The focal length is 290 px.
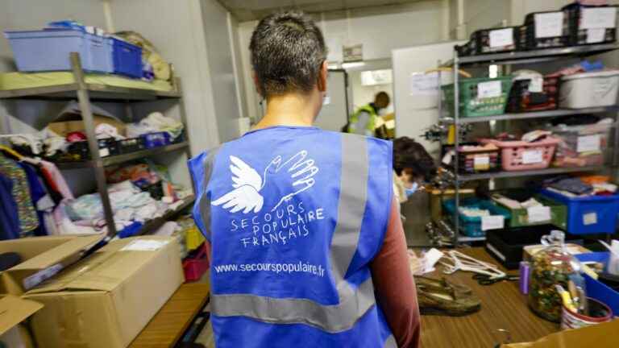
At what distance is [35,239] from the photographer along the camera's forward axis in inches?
45.4

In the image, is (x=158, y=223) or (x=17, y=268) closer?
(x=17, y=268)

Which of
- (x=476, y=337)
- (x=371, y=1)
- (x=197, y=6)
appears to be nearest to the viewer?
(x=476, y=337)

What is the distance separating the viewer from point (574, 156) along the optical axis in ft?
7.32

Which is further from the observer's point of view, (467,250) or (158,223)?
(158,223)

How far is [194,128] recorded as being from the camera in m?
2.77

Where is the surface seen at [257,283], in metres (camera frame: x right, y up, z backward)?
(-0.10, -0.22, -0.59)

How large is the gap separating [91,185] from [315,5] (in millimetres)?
2759

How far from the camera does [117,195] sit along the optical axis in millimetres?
1980

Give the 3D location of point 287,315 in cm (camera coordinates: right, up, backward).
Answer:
(-4, -28, -57)

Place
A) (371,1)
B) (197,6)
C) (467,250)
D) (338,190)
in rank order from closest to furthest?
1. (338,190)
2. (467,250)
3. (197,6)
4. (371,1)

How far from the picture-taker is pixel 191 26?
256 centimetres

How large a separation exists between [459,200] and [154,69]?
2.79m

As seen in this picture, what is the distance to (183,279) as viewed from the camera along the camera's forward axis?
144cm

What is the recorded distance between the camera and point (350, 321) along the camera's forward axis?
1.77 ft

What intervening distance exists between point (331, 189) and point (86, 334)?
1038 mm

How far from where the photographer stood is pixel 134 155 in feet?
6.53

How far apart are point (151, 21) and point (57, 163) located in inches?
61.5

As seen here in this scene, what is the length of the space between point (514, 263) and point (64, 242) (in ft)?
5.74

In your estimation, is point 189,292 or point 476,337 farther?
point 189,292

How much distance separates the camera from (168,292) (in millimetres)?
1304

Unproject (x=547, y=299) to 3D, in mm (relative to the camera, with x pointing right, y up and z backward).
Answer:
(700, -368, -861)

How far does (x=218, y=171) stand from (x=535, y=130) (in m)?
2.63
